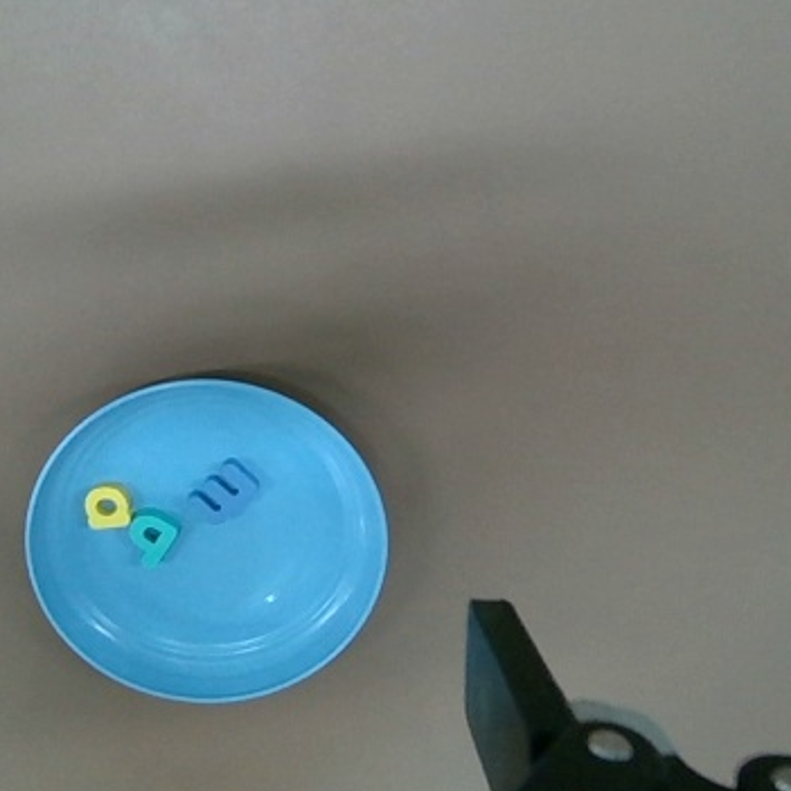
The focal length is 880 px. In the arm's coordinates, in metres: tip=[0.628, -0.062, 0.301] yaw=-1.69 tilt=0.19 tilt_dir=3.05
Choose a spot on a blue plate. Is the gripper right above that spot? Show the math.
Blue plate: at (287, 623)
Going straight down, the gripper lands at: (246, 248)
Gap right in the image ≈ 0.017 m
Gap up in the image ≈ -0.219 m
Image right, in the arm's axes = (cos(yaw), sin(yaw)) = (cos(-1.69), sin(-1.69)) = (-0.119, -0.993)
Image up, in the arm's axes = (-sin(yaw), cos(yaw)) = (0.993, -0.119)
Move = gap right * image right + gap up * image up = 0.017 * (-0.119, -0.993) + (-0.219) * (0.993, -0.119) = (-0.219, 0.009) m
New position = tip + move = (0.628, -0.062) + (-0.219, 0.009) = (0.409, -0.053) m
Distance to move = sqrt((-0.219)^2 + 0.009^2) = 0.219 m
Lined up (within 0.02 m)? 0.219 >= 0.02, so no
